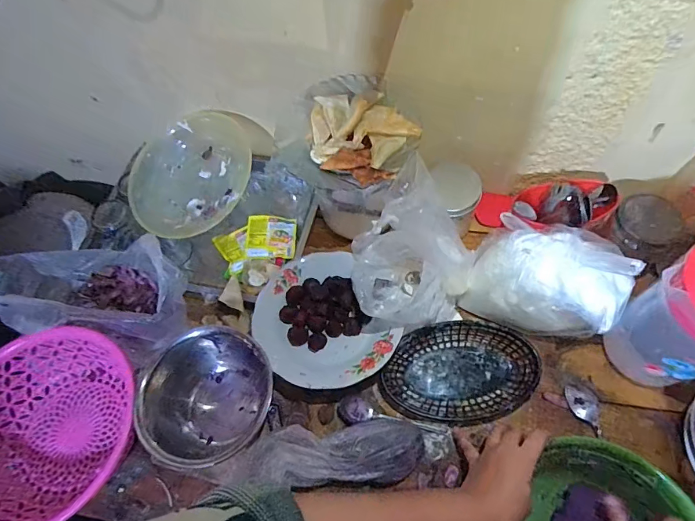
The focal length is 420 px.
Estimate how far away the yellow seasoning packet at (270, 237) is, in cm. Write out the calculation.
Endpoints: (245, 237), (296, 237)
Physical size ~ 9.0 cm
Size in pixels = 296 - 245 = 51 px
Distance = focal length * physical size / size in pixels = 420 * 9.0 / 51 = 74.1 cm
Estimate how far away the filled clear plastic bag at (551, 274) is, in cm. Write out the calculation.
Endpoints: (475, 253), (626, 305)
Physical size ~ 21.9 cm
Size in pixels = sqrt((626 - 475)**2 + (305 - 253)**2) = 160 px
Distance = focal length * physical size / size in pixels = 420 * 21.9 / 160 = 57.5 cm
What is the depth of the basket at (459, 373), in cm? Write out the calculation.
Endpoints: (379, 376), (541, 375)
Physical size ~ 23.4 cm
Size in pixels = sqrt((541 - 379)**2 + (376 - 375)**2) = 162 px
Distance = focal length * physical size / size in pixels = 420 * 23.4 / 162 = 60.7 cm
